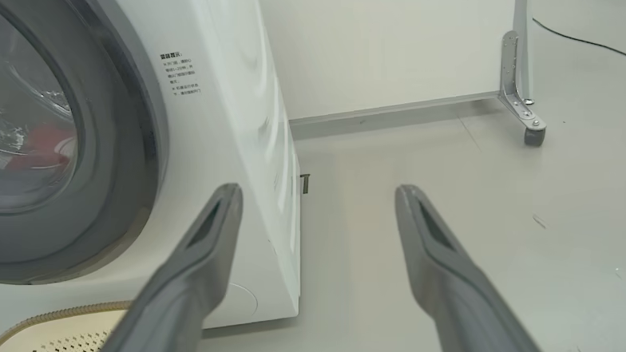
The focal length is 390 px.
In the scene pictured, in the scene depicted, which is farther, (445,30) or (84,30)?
(445,30)

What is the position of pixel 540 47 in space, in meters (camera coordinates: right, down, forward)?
(0.789, -0.449, 1.388)

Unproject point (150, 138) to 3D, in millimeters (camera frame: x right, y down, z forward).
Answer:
(-160, -38, 384)

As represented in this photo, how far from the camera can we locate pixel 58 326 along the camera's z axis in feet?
1.81

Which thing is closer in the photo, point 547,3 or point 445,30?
point 445,30

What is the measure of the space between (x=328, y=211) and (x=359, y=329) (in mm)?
306

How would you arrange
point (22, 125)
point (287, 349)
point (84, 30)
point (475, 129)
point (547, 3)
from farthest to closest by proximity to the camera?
point (547, 3)
point (475, 129)
point (287, 349)
point (22, 125)
point (84, 30)

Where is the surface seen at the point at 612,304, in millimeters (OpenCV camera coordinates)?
(444, 190, 576)

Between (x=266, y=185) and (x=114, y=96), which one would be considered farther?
(x=266, y=185)

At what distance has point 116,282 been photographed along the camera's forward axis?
0.55 metres

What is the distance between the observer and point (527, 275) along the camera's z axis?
2.119 feet

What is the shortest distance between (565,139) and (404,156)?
0.37m

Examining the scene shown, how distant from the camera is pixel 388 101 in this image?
103.1 centimetres

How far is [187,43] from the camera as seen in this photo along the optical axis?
1.228 ft

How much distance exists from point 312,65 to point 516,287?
2.148ft

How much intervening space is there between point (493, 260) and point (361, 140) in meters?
0.51

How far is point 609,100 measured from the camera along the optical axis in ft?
3.42

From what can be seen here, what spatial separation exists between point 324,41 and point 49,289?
0.74 m

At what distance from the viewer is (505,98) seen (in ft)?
3.32

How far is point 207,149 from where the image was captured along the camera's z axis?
437 millimetres

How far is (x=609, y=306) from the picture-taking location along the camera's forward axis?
0.58m

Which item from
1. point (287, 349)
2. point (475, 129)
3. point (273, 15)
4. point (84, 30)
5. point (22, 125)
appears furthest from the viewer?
point (475, 129)

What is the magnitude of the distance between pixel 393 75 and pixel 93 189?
762 mm
